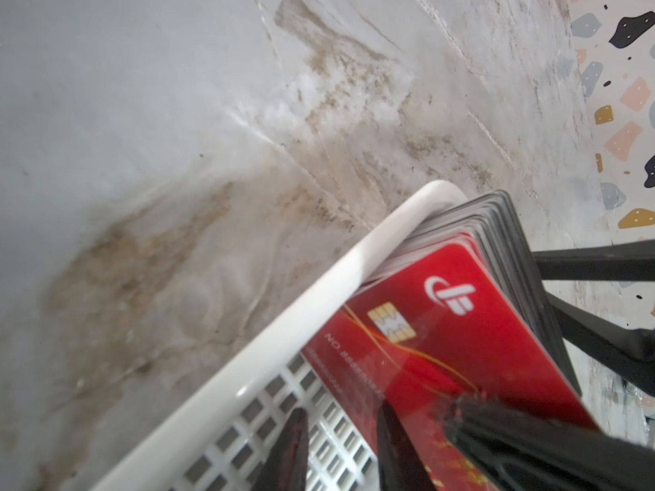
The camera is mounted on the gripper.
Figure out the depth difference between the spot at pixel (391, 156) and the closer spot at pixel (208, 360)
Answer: Around 5.5 cm, I think.
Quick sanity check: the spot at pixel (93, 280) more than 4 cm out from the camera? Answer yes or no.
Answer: Yes
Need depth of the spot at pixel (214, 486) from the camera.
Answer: It's roughly 7.9 cm from the lens.
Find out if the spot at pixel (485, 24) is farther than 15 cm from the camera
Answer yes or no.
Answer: Yes
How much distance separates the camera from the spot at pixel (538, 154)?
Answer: 24.5 cm, roughly.
